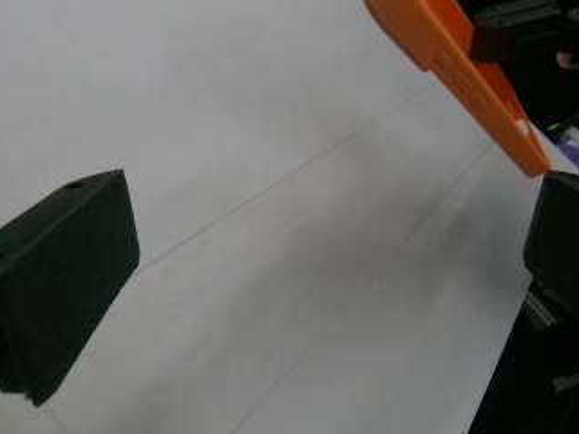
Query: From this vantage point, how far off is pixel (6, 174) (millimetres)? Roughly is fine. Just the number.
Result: 201
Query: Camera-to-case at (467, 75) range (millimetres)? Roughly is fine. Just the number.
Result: 149
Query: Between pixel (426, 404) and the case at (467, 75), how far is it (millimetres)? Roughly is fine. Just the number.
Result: 193
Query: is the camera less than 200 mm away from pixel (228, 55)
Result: No.
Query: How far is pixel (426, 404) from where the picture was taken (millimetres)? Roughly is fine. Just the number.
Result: 238
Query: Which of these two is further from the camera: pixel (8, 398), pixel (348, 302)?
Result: pixel (348, 302)
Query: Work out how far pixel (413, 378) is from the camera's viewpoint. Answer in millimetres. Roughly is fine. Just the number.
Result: 243
